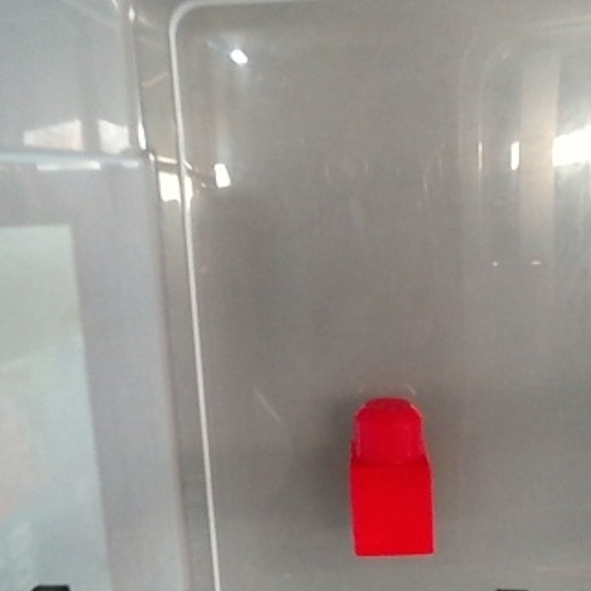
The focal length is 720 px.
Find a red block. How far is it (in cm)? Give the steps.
Location: (394, 484)
Edge pixels: (392, 398), (392, 556)
Span in the image = 556 − 398 = 158 px
Real span ≈ 6.0 cm
Depth = focal length × real span ÷ span in the image = 720 × 6.0 ÷ 158 = 27.3 cm
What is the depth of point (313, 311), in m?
0.291
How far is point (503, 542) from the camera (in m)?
0.310
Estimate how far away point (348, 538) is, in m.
0.312
